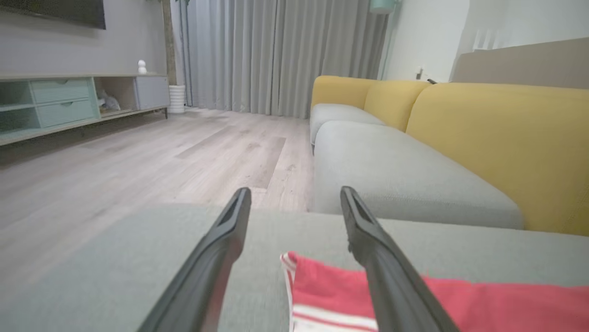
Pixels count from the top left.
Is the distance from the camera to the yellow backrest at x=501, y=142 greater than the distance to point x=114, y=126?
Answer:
no
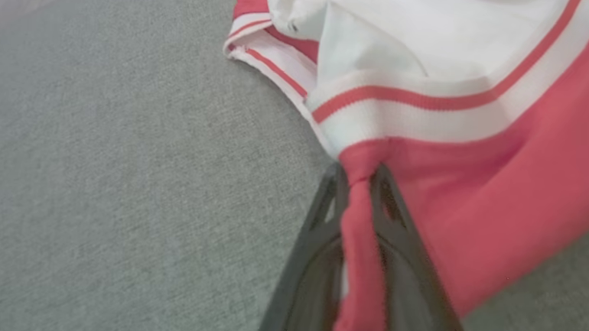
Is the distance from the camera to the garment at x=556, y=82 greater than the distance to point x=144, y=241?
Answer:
no
